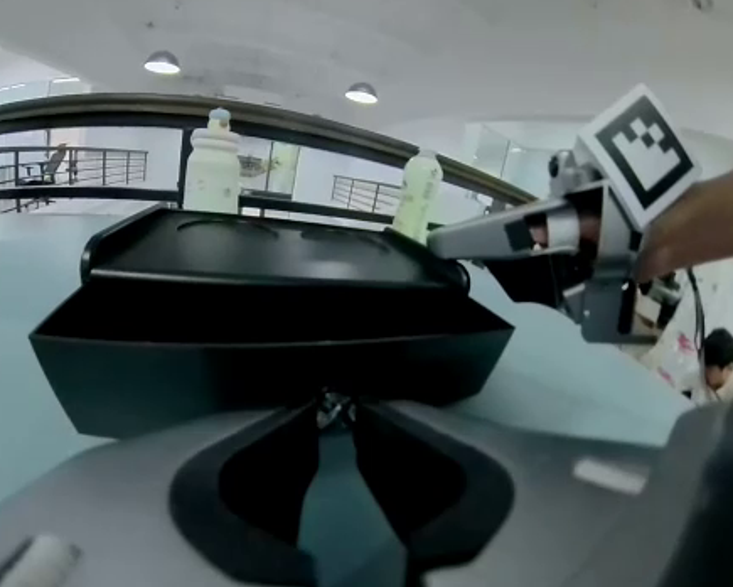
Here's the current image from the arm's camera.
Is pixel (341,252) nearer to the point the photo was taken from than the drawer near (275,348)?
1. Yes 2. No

2. No

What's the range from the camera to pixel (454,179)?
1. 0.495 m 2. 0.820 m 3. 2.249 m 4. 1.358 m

2. 0.820 m

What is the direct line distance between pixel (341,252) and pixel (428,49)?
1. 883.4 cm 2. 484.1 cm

2. 484.1 cm

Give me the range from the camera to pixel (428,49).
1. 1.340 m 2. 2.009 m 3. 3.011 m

3. 3.011 m

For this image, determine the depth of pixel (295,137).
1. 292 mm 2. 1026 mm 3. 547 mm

3. 547 mm

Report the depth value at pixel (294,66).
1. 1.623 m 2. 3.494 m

2. 3.494 m

